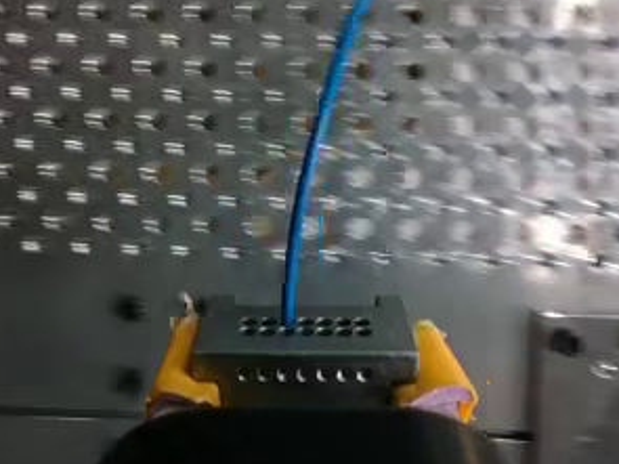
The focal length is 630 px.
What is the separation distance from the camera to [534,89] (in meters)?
0.241

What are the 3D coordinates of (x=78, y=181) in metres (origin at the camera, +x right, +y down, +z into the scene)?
(-0.091, -0.020, 0.250)

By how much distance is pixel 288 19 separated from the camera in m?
0.242

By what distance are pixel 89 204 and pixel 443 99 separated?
0.144 metres

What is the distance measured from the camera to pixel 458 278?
0.811ft

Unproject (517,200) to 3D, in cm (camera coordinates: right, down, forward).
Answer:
(7.9, -1.2, 24.4)

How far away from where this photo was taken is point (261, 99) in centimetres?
24.5

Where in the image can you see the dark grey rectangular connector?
(301, 345)

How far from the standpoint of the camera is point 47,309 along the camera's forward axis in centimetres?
25.4

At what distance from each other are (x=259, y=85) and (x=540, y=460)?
183mm

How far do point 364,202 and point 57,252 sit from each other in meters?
0.124

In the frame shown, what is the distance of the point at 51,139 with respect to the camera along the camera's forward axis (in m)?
0.249

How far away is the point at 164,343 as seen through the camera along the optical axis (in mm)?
253

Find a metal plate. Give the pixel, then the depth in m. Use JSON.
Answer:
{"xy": [601, 376], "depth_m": 0.244}

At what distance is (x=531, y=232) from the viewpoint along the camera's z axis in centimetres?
24.5

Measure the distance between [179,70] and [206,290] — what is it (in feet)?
0.284
